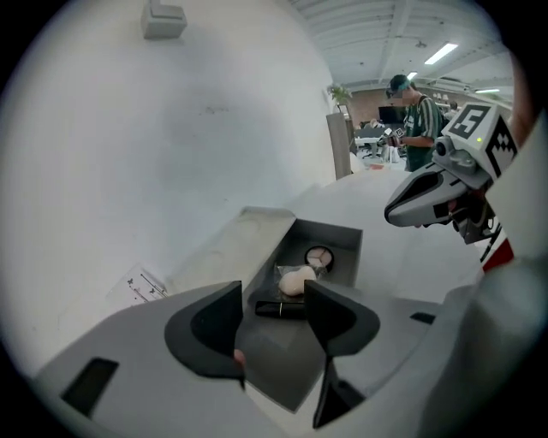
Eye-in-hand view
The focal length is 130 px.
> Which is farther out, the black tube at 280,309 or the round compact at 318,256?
The round compact
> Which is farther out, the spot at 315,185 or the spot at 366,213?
The spot at 315,185
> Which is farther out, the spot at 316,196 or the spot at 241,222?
The spot at 316,196
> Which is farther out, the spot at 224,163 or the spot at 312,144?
The spot at 312,144
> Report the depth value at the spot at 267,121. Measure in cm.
33.6 centimetres
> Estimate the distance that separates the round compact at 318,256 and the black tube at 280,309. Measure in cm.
10.6 centimetres
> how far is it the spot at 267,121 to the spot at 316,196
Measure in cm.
29.2 centimetres
